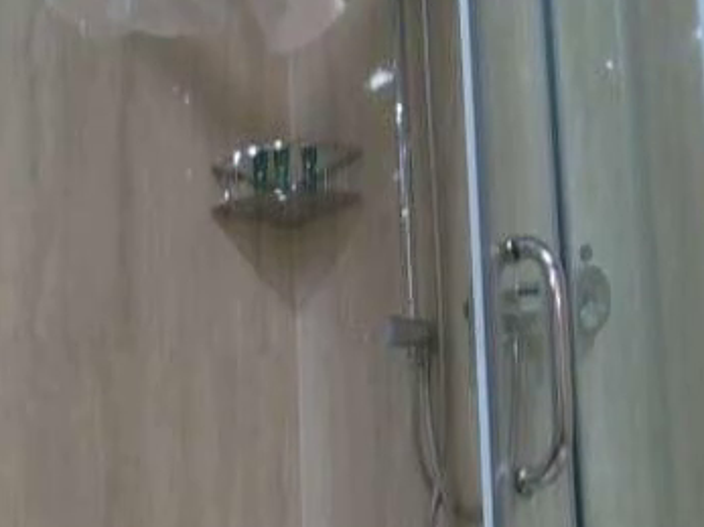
- Need depth of the surface at column 218, row 337 from the camera. In cm, please. Answer in JSON.
- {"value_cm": 133.4}
- Does the surface at column 457, row 513 fall at a range of less than 70 cm from the camera? Answer in JSON.
- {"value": false}
- Quick one: depth of the surface at column 646, row 402? In cm, please. Answer in JSON.
- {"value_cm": 86.9}
- Please report the distance between the lens and the surface at column 325, row 388. In cm, please. Answer in JSON.
- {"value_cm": 138.1}
